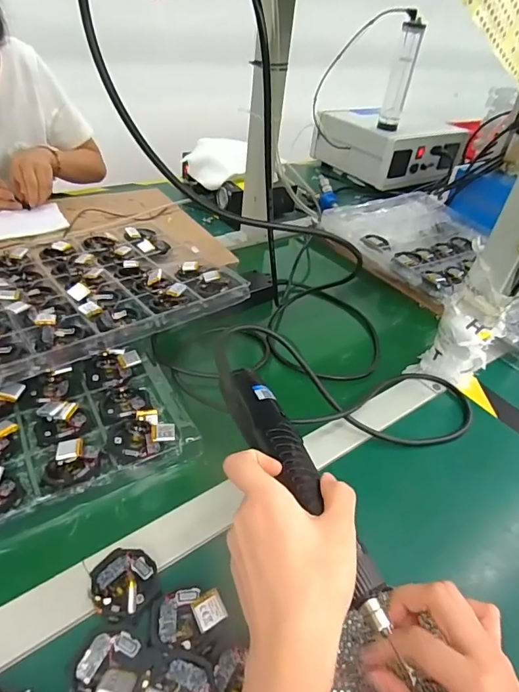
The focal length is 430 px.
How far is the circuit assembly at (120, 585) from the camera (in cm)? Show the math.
Edges: (118, 548), (117, 621)
Physical size ≈ 5.6 cm
Apparent size = √((118 − 117)² + (621 − 548)²) = 73 px
Depth = focal length × physical size ÷ apparent size = 430 × 5.6 ÷ 73 = 33.0 cm
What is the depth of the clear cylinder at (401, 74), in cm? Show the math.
Edges: (417, 17), (385, 131)
Physical size ≈ 27.4 cm
Apparent size = √((417 − 385)² + (131 − 17)²) = 118 px
Depth = focal length × physical size ÷ apparent size = 430 × 27.4 ÷ 118 = 99.8 cm
